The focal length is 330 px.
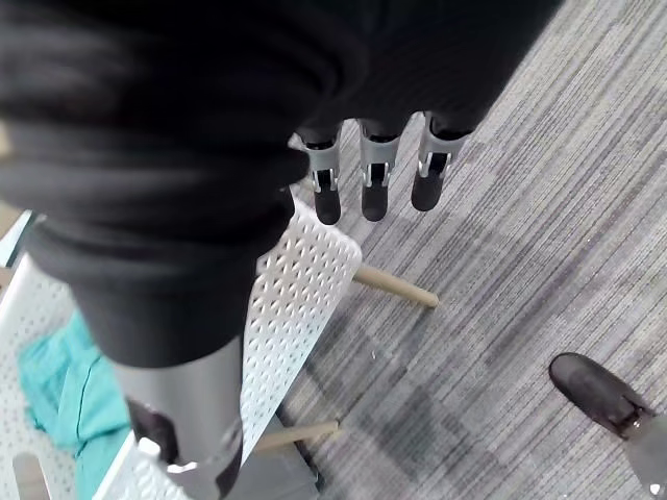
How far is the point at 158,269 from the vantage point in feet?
0.175

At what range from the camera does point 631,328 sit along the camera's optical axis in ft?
1.496

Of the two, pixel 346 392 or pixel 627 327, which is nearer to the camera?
pixel 627 327

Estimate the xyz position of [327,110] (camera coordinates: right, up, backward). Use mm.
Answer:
(2, 34, -73)

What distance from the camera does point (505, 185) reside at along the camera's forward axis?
563 millimetres

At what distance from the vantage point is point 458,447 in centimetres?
53.1

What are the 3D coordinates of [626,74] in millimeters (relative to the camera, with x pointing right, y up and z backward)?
(483, 300, -506)

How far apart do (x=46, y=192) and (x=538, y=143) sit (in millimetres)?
676

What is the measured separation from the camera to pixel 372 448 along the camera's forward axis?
593mm

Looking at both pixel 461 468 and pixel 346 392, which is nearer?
pixel 461 468

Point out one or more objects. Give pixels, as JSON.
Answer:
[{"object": "basket wall", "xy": [296, 311]}]

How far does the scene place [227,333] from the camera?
6.8 cm

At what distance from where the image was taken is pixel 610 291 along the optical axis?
475 millimetres

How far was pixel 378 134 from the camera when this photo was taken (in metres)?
0.132

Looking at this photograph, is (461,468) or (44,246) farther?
(461,468)

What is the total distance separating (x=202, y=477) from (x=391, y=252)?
0.597 meters

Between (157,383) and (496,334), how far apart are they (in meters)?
0.570

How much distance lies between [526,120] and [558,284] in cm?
28.6
